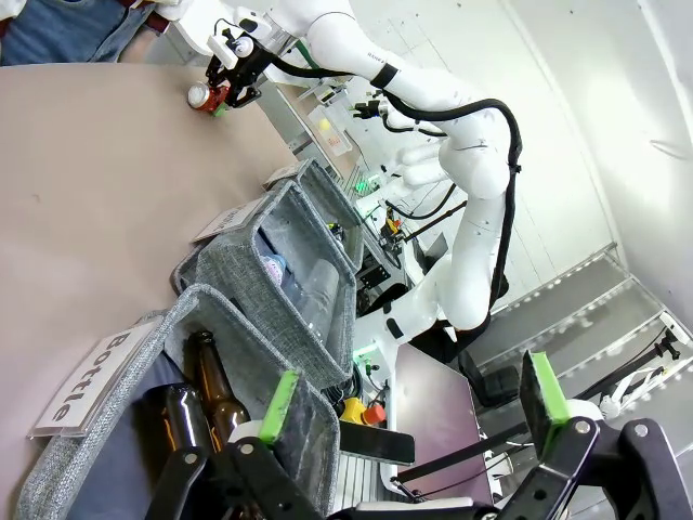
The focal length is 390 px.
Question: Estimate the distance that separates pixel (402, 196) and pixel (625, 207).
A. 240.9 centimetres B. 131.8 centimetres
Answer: A.

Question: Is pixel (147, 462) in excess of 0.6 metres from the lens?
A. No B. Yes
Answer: A.

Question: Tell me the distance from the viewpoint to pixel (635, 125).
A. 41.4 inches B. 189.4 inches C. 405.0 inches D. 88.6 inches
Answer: D.

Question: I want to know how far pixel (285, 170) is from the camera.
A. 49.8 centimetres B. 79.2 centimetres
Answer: B.

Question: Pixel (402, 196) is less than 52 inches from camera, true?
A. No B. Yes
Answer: A.

